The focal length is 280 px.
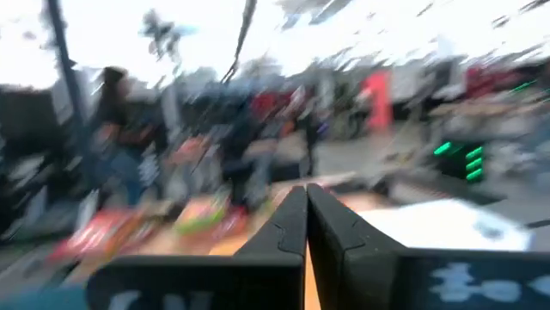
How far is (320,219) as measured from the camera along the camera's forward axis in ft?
0.258

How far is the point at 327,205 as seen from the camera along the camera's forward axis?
0.085 metres

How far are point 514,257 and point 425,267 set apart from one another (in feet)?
0.039

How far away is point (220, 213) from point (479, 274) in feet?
2.109

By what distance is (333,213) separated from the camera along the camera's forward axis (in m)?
0.079

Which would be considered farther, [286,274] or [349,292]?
[349,292]

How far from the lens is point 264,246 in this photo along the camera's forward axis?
6.3cm

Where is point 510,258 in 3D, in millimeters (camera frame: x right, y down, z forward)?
(31, 13, 36)

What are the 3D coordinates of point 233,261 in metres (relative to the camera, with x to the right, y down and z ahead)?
(-0.005, 0.014, 0.036)

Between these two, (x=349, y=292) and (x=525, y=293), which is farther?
(x=349, y=292)

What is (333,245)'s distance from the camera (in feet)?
0.224

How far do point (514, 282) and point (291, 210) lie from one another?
0.053m

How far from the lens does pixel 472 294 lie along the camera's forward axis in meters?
0.036

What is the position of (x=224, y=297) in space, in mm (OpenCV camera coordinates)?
(-6, 19, 37)

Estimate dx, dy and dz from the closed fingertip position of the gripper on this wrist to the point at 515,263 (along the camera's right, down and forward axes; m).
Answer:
(0.020, -0.005, -0.074)

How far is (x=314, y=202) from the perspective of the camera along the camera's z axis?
0.287 feet

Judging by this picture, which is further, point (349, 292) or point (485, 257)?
point (349, 292)

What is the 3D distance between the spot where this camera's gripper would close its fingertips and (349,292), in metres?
0.052

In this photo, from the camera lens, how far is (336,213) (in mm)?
79

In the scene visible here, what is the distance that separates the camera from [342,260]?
0.062 m

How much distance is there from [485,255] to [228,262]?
33 mm

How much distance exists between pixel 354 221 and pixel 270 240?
2.4cm
